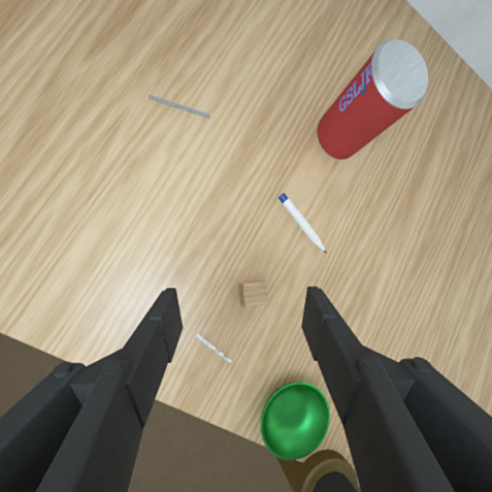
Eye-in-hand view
What is the distance that the fingertips are from the cube? Reply in plain English.

It's 157 millimeters.

Would moving the gripper 95 millimeters in its pointing direction leave it still before the pen? (yes/no)

Yes

Looking at this wrist-camera photo, should the end effector go up or down to be pointed right at the driver bit @ (178, 106)? Reply in plain English.

Up in the wrist-cam view.

